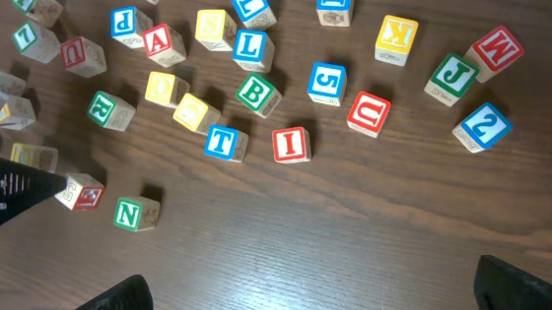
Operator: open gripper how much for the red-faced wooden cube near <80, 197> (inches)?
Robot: about 1.4 inches
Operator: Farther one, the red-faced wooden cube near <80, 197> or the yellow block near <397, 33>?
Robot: the red-faced wooden cube
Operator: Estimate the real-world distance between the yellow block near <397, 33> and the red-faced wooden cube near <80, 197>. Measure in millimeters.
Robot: about 363 millimeters
